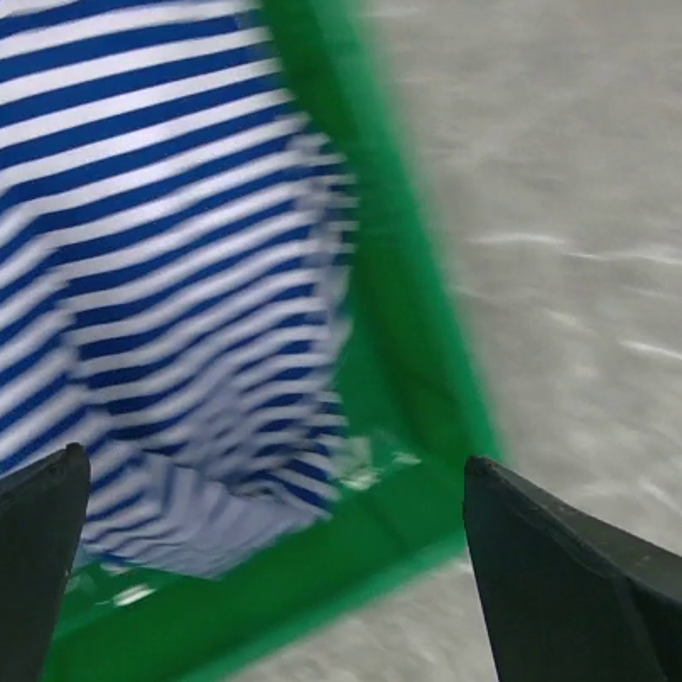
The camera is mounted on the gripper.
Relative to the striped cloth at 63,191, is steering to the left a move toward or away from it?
toward
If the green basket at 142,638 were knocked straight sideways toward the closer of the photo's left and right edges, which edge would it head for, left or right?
left
